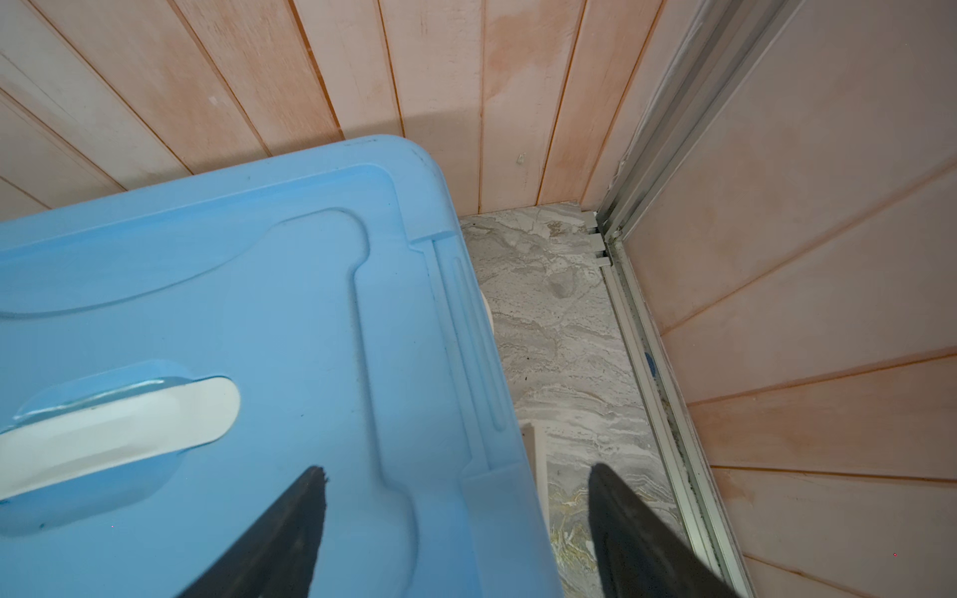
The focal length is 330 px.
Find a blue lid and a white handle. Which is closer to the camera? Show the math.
Blue lid: at (287, 275), depth ~ 16.3 cm
White handle: at (94, 439), depth ~ 13.3 cm
Depths: 13.3 < 16.3
Answer: white handle
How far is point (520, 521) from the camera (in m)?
0.118
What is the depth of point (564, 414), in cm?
30.5
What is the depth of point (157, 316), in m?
0.159
